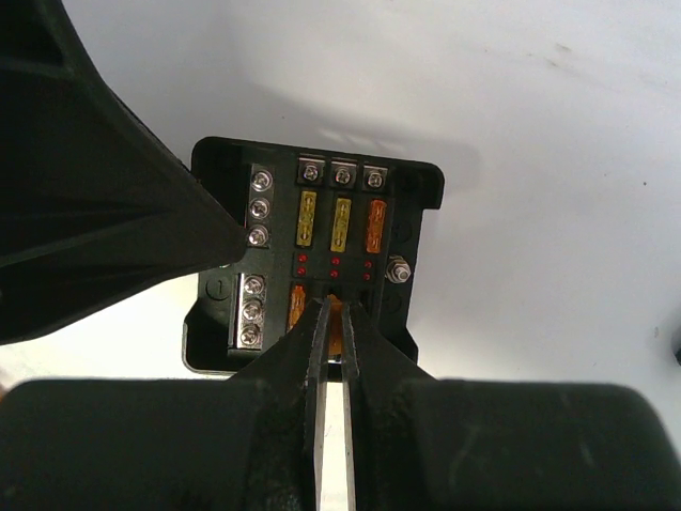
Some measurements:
Estimate how far from the lens the surface at (129, 233) is. (in cm) Return JSON.
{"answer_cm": 11.1}

Please give distance of the surface at (530, 412) from the surface at (493, 166). (in cm) Return JSON.
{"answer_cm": 16.9}

Give the depth of the surface at (493, 166) relative to the camera. (in cm) Return JSON.
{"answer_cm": 18.5}

Which has the larger distance to the camera, the surface at (530, 412) or the surface at (63, 294)? Return JSON.
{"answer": "surface at (63, 294)"}

What's the distance to the surface at (191, 288) from the camera position (cm)? Return JSON.
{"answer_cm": 18.1}

Using depth, how far is the surface at (581, 90) from the surface at (129, 233) (cm)? Return JSON.
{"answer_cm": 18.8}

Using depth, how far is the surface at (63, 294) from the surface at (191, 288) (cm)? Return JSON.
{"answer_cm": 7.7}

Quick one: depth of the surface at (581, 90) (cm)? Return JSON.
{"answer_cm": 18.2}

